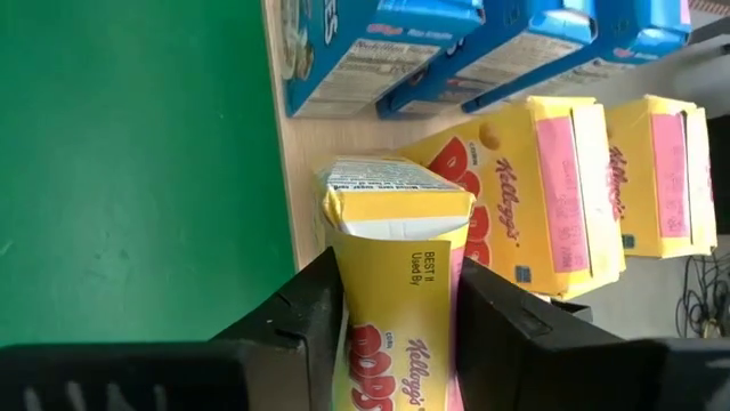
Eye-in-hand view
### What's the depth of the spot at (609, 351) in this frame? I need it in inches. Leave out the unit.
1.8

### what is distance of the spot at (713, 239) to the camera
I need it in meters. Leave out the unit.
0.170

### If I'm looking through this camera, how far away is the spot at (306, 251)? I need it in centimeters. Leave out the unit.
21.9

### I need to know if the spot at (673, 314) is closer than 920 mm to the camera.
No.

